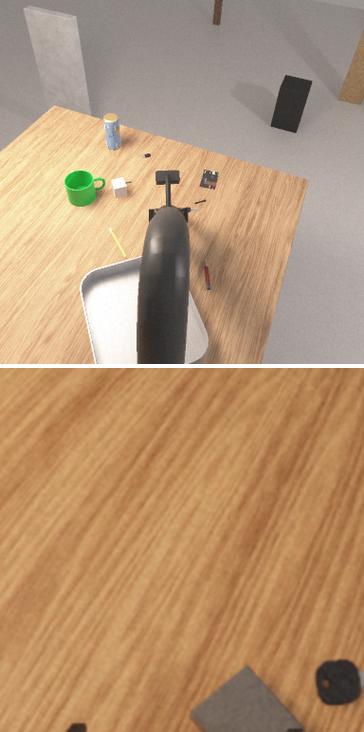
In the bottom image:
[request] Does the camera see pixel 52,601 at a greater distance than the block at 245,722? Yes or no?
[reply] yes
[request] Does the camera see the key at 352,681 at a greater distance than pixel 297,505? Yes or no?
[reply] no
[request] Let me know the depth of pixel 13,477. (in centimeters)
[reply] 23.8
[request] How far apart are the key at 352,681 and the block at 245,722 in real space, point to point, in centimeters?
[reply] 5.3
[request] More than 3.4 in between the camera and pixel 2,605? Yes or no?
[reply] yes
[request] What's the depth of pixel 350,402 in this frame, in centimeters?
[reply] 27.5
